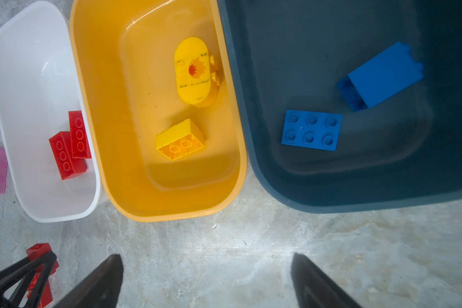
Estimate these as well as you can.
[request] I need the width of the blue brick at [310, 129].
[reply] About 1.2 inches across.
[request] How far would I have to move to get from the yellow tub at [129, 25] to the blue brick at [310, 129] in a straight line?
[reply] About 9.9 inches apart.
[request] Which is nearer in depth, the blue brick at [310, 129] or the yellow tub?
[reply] Closer: the blue brick
